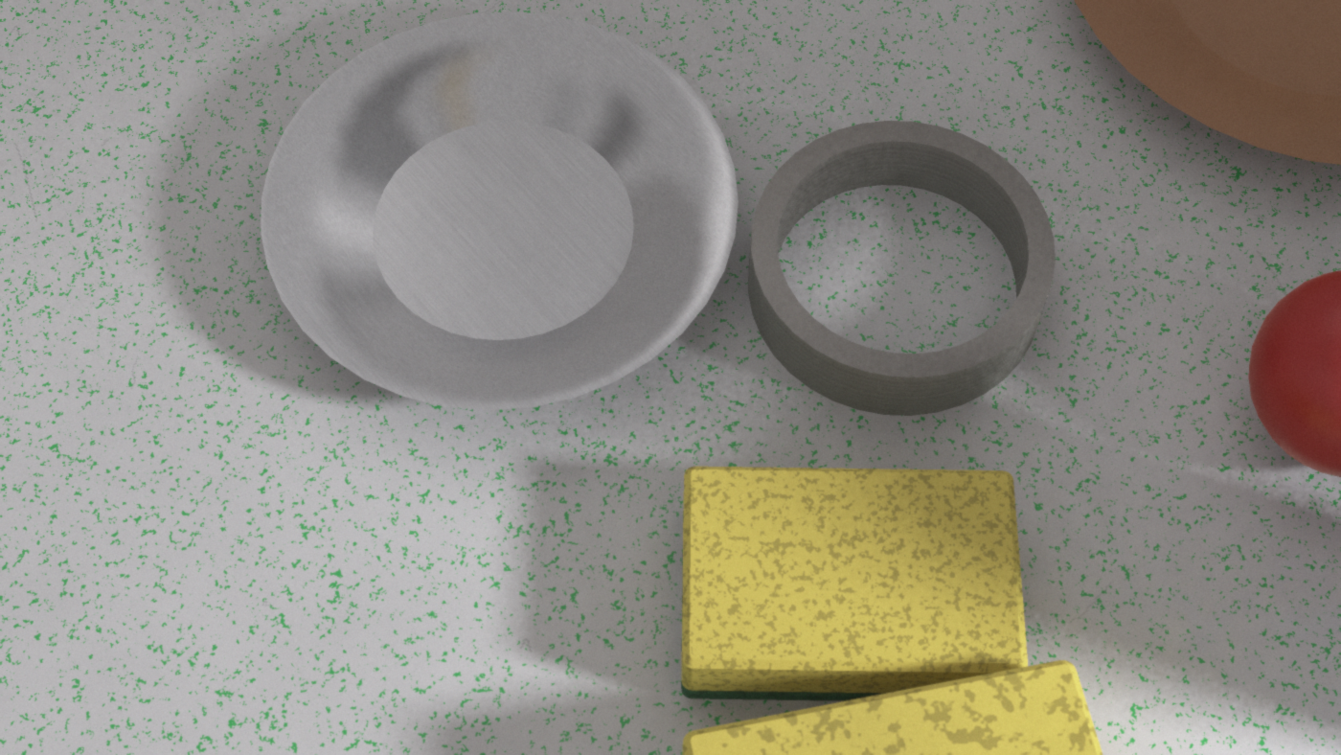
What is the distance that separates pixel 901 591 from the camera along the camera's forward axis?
54.4 centimetres

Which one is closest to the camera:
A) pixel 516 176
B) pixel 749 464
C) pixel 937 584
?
pixel 937 584

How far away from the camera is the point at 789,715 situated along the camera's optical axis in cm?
51.4

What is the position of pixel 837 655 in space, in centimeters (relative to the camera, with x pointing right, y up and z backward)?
(4.5, -7.5, -53.5)

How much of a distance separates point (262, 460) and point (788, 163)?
0.184 metres

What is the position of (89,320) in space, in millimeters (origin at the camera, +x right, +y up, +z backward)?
(-179, 18, -616)

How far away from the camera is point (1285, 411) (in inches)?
22.08

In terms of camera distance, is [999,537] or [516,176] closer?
[999,537]

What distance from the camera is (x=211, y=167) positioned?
64.3cm

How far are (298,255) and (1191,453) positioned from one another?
0.276m

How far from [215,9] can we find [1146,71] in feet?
1.016

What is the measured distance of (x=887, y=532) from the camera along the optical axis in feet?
1.814

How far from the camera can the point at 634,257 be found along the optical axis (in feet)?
2.039

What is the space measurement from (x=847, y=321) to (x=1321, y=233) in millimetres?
156

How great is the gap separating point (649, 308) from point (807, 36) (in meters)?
0.127

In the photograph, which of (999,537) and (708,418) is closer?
(999,537)

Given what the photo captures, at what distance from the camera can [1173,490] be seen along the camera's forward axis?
0.589 meters

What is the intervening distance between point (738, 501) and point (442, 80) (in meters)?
0.184

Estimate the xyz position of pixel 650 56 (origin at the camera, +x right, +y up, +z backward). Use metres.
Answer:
(-0.006, 0.103, -0.641)

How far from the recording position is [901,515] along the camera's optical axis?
0.555 m

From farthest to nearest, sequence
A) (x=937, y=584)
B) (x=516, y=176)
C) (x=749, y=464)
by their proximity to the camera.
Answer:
1. (x=516, y=176)
2. (x=749, y=464)
3. (x=937, y=584)

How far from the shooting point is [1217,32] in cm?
66.7
